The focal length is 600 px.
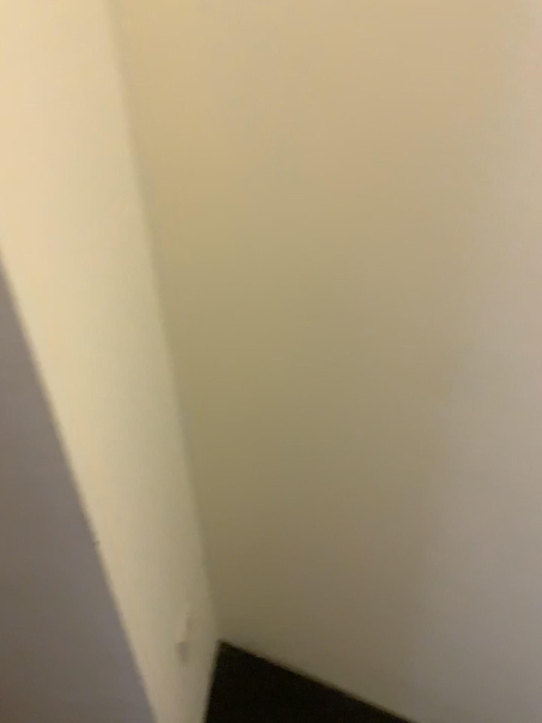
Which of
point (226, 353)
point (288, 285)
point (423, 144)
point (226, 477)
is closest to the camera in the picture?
point (423, 144)

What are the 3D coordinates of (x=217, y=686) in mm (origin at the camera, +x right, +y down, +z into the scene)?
(-126, 802, 1446)

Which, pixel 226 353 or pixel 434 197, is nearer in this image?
pixel 434 197

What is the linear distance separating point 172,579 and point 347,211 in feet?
2.55

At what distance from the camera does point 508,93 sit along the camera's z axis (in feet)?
1.97

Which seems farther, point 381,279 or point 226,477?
point 226,477

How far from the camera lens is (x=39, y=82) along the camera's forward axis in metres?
0.63

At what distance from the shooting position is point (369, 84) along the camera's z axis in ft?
2.14

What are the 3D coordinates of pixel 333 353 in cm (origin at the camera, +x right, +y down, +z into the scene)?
(9, 0, 87)

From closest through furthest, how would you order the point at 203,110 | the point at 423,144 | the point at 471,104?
the point at 471,104
the point at 423,144
the point at 203,110

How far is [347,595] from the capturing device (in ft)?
3.92

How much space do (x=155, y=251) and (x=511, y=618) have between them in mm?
847

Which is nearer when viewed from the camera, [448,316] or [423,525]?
[448,316]

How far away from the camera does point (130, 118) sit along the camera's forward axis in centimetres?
80

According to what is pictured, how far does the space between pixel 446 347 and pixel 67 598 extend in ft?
1.97

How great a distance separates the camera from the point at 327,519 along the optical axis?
3.59 ft

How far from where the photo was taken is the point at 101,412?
705 millimetres

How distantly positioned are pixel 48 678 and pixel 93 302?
24.5 inches

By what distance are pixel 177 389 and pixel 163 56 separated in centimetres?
54

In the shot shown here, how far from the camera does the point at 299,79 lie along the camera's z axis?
0.68m

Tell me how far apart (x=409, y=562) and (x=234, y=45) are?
858 mm

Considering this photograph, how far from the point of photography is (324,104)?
69 centimetres

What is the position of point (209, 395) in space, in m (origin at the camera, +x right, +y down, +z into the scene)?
(-0.11, 0.07, 1.05)
